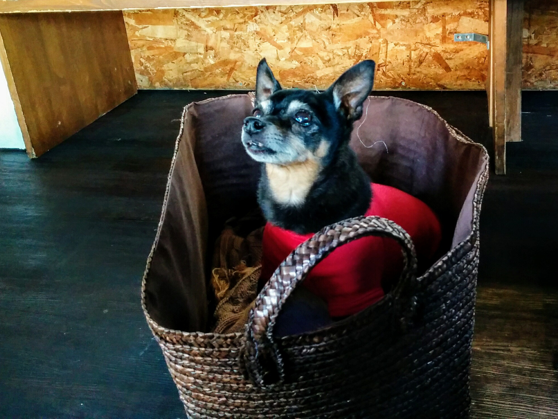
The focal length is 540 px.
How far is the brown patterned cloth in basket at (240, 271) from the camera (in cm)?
124.3
